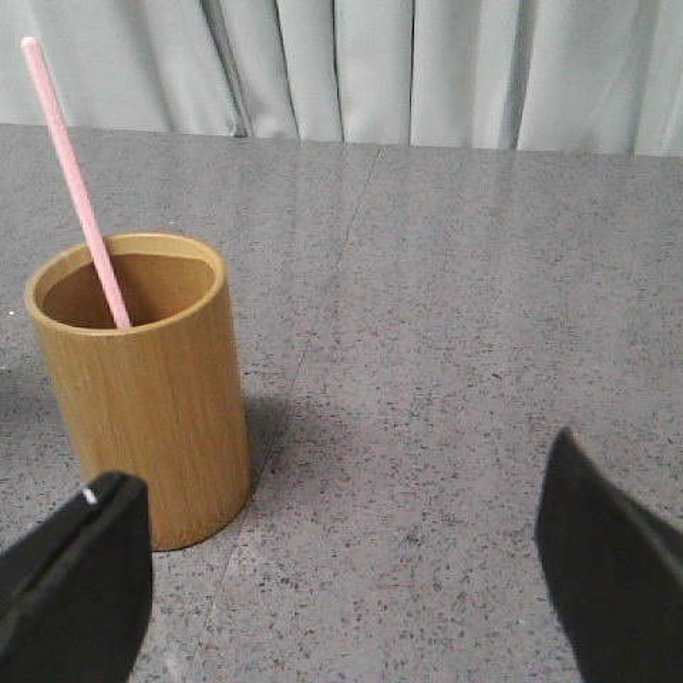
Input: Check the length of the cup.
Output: 150 mm
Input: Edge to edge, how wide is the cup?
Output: 76 mm
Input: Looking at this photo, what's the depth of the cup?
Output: 283 mm
